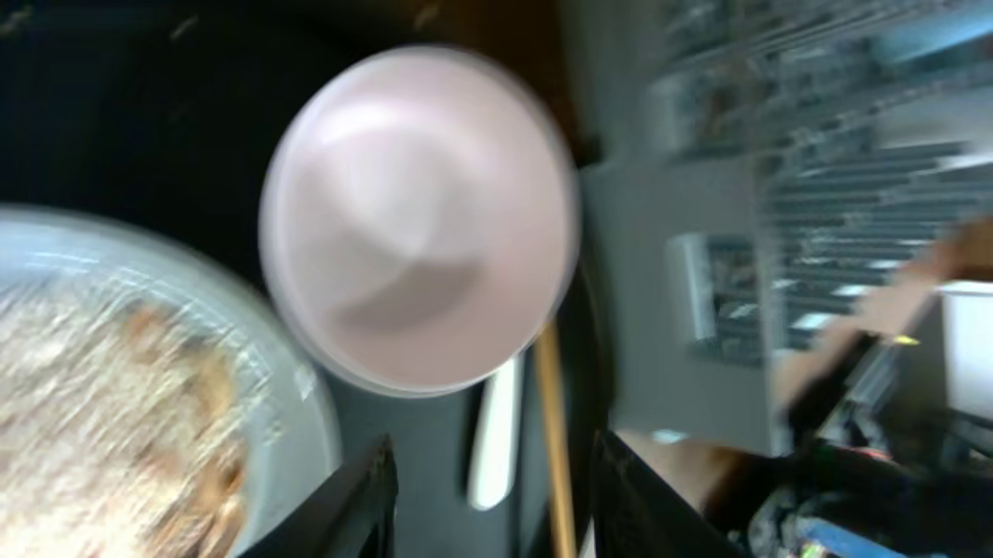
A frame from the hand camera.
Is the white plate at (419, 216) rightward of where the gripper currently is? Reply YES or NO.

NO

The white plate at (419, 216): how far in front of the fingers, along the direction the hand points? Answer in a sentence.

Measured along the approach axis, the fingertips are short of the white plate at (419, 216) by 5.5 inches.

